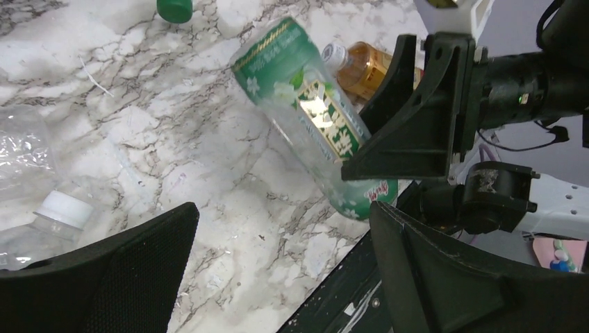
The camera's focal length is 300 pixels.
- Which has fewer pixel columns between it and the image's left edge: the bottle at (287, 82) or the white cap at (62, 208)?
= the white cap
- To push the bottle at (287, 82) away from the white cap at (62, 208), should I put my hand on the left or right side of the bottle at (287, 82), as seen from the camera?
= left
